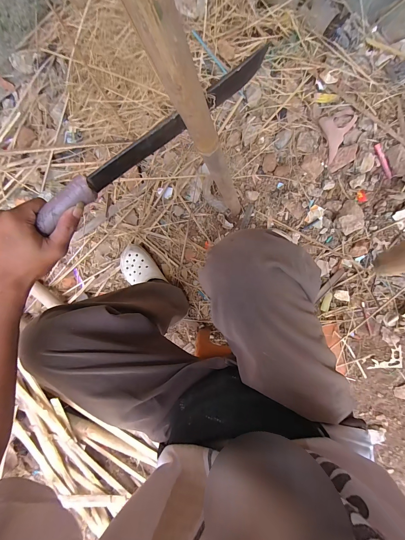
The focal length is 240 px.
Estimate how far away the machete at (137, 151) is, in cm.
31.3
